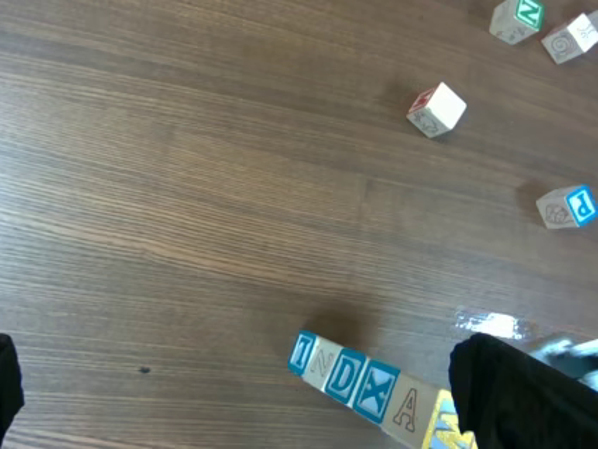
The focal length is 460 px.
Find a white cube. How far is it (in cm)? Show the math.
Pixel: (573, 37)
Opposite edges: (562, 26), (581, 54)
Apparent span = √((581 − 562)² + (54 − 26)²) = 34 px
Actual span ≈ 3.2 cm
Distance from the camera = focal length × actual span / apparent span = 460 × 3.2 / 34 = 43.3 cm
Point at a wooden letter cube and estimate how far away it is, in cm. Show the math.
Pixel: (437, 108)
Opposite edges: (421, 94), (453, 126)
Apparent span = √((453 − 421)² + (126 − 94)²) = 45 px
Actual span ≈ 3.7 cm
Distance from the camera = focal length × actual span / apparent span = 460 × 3.7 / 45 = 37.8 cm
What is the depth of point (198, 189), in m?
0.341
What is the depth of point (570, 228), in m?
0.431
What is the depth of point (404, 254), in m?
0.379
